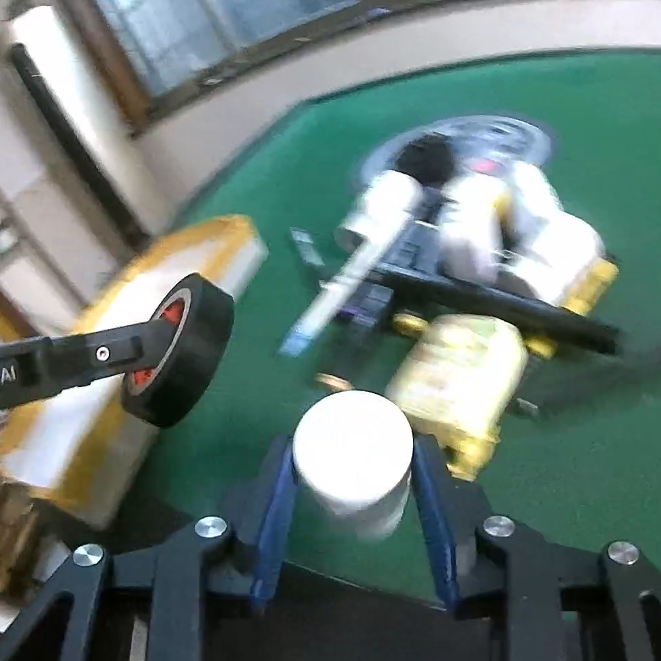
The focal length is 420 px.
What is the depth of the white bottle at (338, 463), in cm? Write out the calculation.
Real span ≈ 2.9 cm
Edges: (293, 460), (410, 468)
Span in pixels = sqrt((410 - 293)^2 + (468 - 460)^2) = 117 px
Distance = focal length * real span / span in pixels = 420 * 2.9 / 117 = 10.4 cm
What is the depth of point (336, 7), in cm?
123.5
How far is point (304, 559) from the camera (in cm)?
16.8
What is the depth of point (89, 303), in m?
1.844
